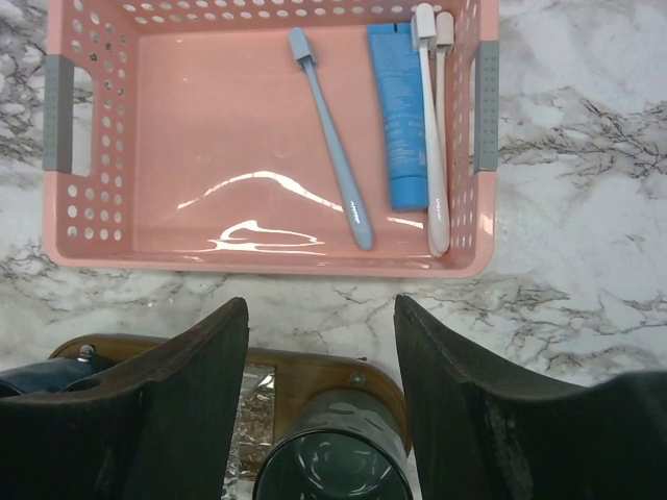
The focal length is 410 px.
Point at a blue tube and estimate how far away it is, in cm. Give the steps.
Position in the image: (397, 68)
Opposite edges: (390, 24), (415, 209)
Apparent size = √((415 − 390)² + (209 − 24)²) = 187 px
Actual size ≈ 15.0 cm
Depth = focal length × actual size ÷ apparent size = 410 × 15.0 ÷ 187 = 32.9 cm
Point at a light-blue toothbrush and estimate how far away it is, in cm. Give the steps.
Position in the image: (355, 208)
Opposite edges: (294, 28), (368, 249)
Apparent size = √((368 − 294)² + (249 − 28)²) = 233 px
Actual size ≈ 18.3 cm
Depth = focal length × actual size ÷ apparent size = 410 × 18.3 ÷ 233 = 32.2 cm
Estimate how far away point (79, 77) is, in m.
0.363
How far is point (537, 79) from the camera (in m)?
0.321
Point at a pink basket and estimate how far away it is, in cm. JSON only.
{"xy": [212, 177], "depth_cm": 34.7}
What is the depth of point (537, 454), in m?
0.049
